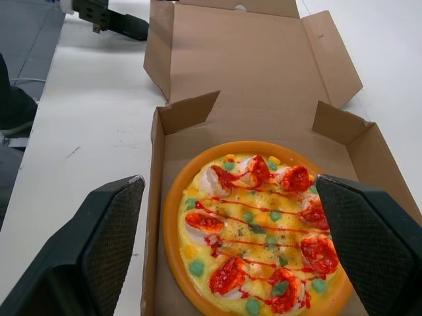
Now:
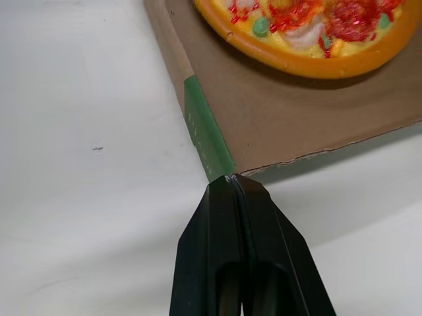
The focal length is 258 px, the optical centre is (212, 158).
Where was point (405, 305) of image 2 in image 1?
out of view
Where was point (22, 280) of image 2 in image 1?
out of view
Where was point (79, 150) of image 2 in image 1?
hidden
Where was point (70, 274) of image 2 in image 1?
out of view
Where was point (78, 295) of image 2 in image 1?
out of view
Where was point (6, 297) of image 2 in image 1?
out of view
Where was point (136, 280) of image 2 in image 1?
out of view
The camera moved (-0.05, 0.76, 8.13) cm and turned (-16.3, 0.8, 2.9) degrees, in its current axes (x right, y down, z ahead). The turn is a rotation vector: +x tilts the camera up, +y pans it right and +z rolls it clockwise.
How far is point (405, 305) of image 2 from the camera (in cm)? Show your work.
Same point in image 1: out of view, so can't triangulate
Depth by eye ≈ 15.1 cm
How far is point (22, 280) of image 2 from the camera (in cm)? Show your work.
Same point in image 1: out of view, so can't triangulate
Depth by eye ≈ 13.6 cm
